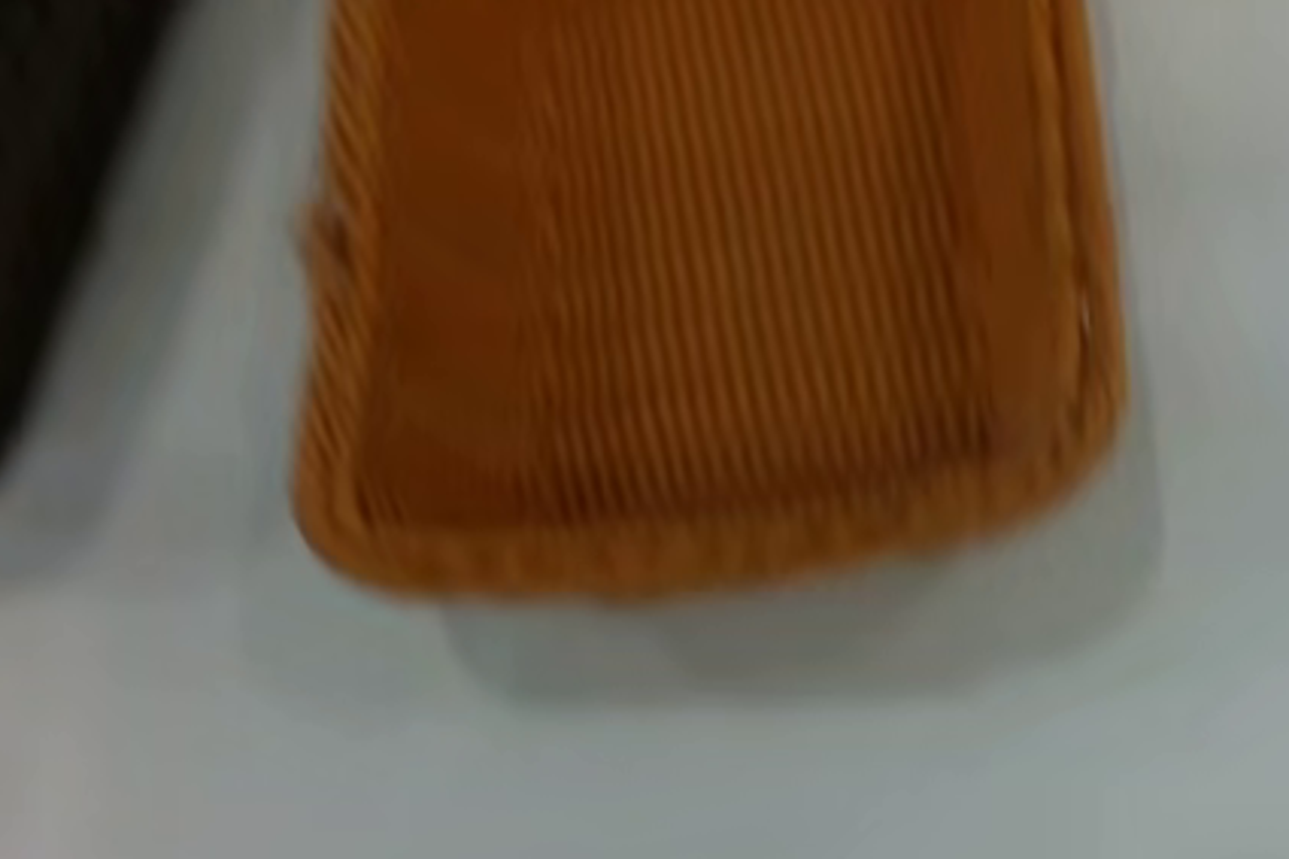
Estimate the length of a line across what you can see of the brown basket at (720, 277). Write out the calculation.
Actual size ≈ 18.9 cm
Edges: (326, 204), (1108, 204)
Size in the image = 1108 - 326 = 782 px
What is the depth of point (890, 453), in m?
0.48
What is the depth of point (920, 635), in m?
0.47
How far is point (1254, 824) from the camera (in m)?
0.44
